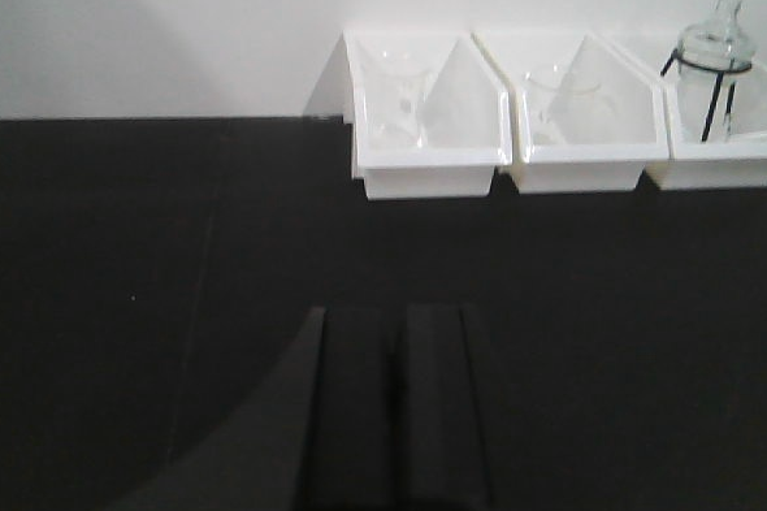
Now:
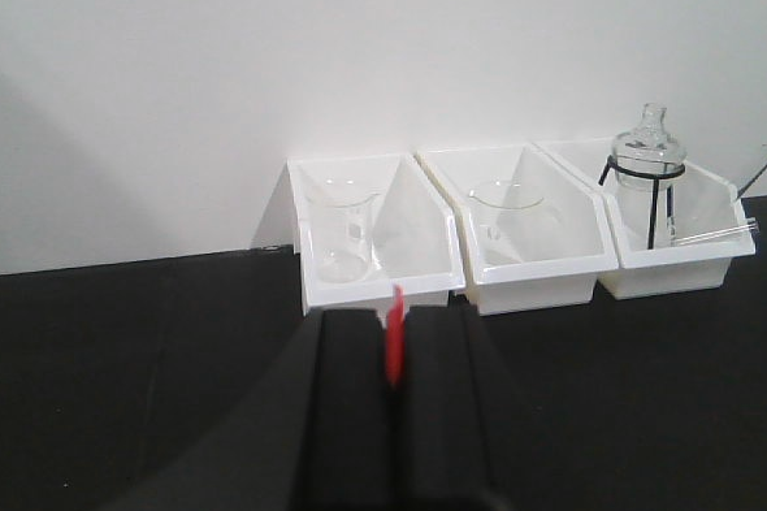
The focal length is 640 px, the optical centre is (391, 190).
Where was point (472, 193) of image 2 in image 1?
[528, 75]
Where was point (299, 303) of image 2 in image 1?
[348, 168]
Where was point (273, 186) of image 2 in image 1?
[328, 56]
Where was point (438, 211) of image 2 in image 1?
[492, 88]
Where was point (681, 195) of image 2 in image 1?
[744, 93]
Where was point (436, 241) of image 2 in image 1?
[487, 118]
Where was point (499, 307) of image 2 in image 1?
[542, 187]
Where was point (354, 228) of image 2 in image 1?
[405, 103]
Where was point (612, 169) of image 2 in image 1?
[676, 61]
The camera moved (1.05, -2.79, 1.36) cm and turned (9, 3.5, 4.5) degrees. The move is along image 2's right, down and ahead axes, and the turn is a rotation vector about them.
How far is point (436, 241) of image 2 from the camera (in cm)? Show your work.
In image 1: (487, 118)
Lens distortion: small
Corrected for the turn = (487, 118) rotated by (-9, -3.5, -4.5) degrees = (445, 213)
Parallax in y = 213 - 241 = -28 px
Pixels from centre = 213 - 190 = 23 px
Depth = (focal length × move down - pixels from centre × move ahead) / parallax = (640 × (-2.79) - 23 × 1.36) / (-28) = (-1785.6 - 31.28) / (-28) = -1816.88 / (-28) = 64.9 cm
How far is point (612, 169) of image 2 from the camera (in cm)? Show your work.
In image 1: (676, 61)
Lens distortion: small
Corrected for the turn = (676, 61) rotated by (-9, -3.5, -4.5) degrees = (618, 146)
Parallax in y = 146 - 169 = -23 px
Pixels from centre = 146 - 190 = -44 px
Depth = (focal length × move down - pixels from centre × move ahead) / parallax = (640 × (-2.79) - (-44) × 1.36) / (-23) = (-1785.6 - (-59.84)) / (-23) = -1725.76 / (-23) = 75.0 cm
